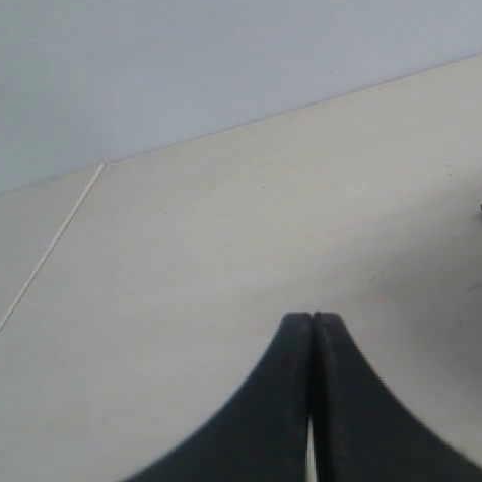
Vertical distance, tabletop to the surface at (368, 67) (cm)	2.7
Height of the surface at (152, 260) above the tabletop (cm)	0.0
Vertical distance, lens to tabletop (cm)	25.5
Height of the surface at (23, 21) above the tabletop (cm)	20.2
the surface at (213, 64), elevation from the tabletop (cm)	9.0
